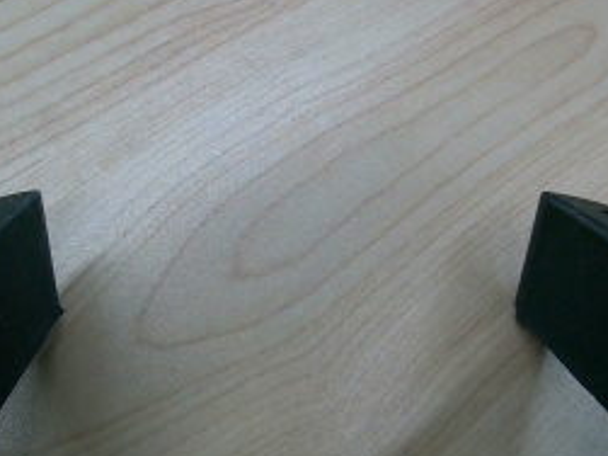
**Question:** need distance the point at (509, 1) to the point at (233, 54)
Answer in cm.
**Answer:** My estimate is 7.0 centimeters.

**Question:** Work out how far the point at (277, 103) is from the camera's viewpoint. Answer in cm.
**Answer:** Roughly 11.8 centimeters.

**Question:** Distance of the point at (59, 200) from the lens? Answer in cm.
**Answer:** It's 10.4 centimeters away.

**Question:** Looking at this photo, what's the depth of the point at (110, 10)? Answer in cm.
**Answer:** Roughly 12.4 centimeters from the viewpoint.

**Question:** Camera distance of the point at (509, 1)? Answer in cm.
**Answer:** Looks like 13.6 centimeters.

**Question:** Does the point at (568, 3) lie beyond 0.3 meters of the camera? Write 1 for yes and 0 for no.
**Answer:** 0

